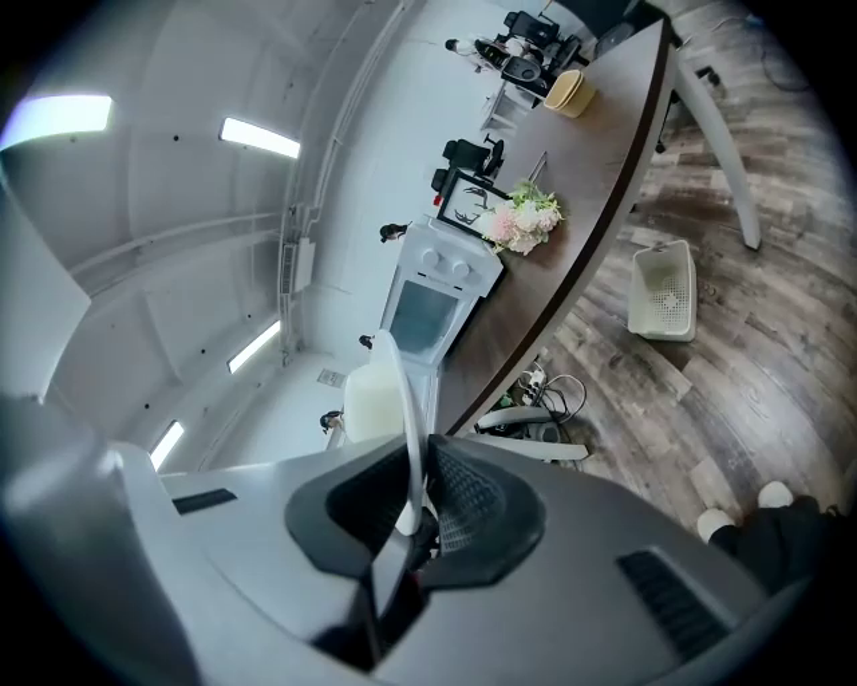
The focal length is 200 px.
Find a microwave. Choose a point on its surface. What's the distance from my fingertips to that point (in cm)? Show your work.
Where the fingertips would meet: at (414, 434), depth: about 10.7 cm
Microwave: at (445, 269), depth: about 47.6 cm
Ahead = object depth - fingertip depth = 47.6 - 10.7 = 36.9 cm
Right of the fingertips: about 5.0 cm
Down from the fingertips: about -22.0 cm
Distance = sqrt(ahead^2 + right^2 + down^2) = sqrt(36.9^2 + 5.0^2 + (-22.0)^2) = 43.3 cm
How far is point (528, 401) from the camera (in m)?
1.22
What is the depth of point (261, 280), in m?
2.78
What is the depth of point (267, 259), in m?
2.70
